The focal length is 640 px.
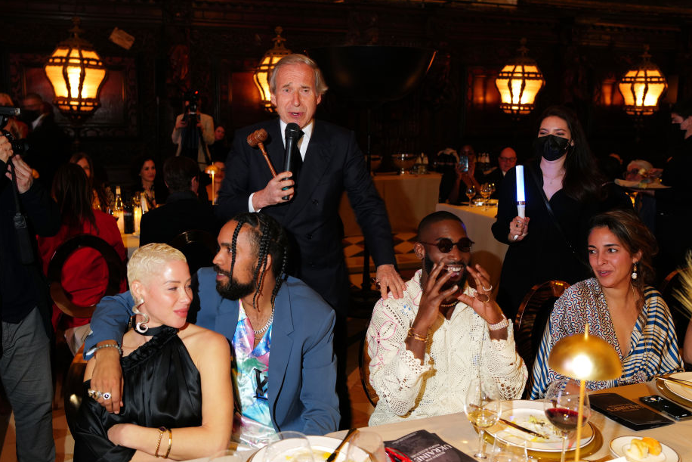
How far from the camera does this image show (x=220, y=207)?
105 inches

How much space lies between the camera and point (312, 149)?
273 centimetres

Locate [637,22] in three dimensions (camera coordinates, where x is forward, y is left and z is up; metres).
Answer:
(10.12, -4.68, 3.34)

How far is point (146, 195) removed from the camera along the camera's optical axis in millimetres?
5116

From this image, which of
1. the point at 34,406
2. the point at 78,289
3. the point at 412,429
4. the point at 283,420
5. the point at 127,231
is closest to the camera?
the point at 412,429

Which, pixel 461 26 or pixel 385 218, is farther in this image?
pixel 461 26

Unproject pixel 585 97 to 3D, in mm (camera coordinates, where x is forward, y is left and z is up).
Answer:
(9915, -3762, 2097)

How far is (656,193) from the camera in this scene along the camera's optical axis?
5395mm

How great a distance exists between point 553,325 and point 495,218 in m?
2.89

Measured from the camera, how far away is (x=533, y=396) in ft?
7.91

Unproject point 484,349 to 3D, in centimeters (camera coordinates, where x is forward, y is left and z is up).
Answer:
(221, -48, -41)

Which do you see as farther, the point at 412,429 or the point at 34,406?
the point at 34,406

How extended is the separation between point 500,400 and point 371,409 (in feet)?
6.97

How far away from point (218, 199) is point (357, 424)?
1.56 m

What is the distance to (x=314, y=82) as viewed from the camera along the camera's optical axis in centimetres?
258

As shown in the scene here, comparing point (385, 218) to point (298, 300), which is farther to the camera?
point (385, 218)

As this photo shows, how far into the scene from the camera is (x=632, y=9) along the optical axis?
10126 mm

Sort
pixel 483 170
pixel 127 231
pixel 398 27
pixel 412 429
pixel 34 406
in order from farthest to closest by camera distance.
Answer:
1. pixel 398 27
2. pixel 483 170
3. pixel 127 231
4. pixel 34 406
5. pixel 412 429

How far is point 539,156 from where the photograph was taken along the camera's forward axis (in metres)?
3.32

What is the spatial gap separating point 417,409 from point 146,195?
3524mm

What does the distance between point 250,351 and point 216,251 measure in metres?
1.42

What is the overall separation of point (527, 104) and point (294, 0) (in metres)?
3.31

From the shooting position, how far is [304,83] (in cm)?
253
